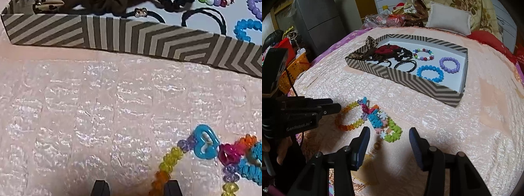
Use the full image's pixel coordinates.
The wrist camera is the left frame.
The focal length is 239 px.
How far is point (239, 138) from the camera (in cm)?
16.6
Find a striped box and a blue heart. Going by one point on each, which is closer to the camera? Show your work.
Striped box: pixel (121, 36), depth ≈ 17.9 cm
Blue heart: pixel (205, 141), depth ≈ 15.6 cm
Comparison: 15.6 < 17.9
Closer: blue heart
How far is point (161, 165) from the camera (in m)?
0.150
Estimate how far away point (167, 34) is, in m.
0.172
